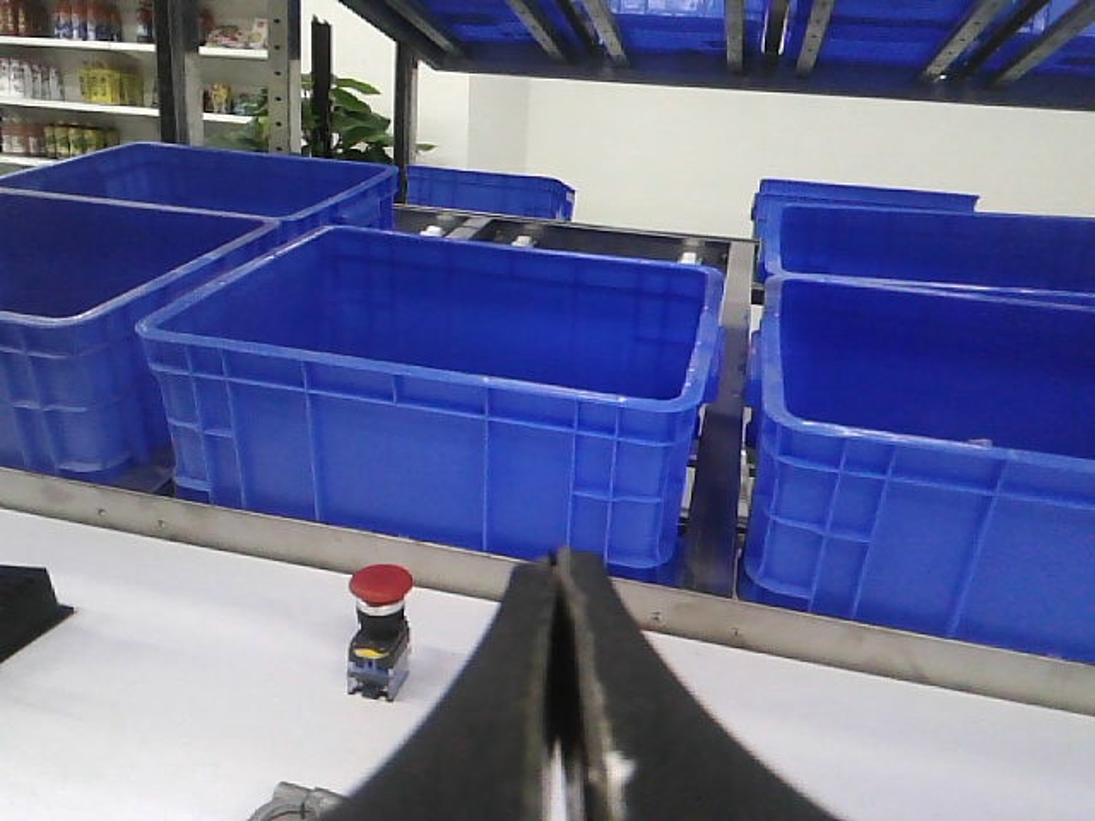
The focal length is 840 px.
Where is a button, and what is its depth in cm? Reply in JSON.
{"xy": [380, 630], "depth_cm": 51.7}
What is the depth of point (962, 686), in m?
0.575
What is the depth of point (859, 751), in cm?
51.3
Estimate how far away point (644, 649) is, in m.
0.088
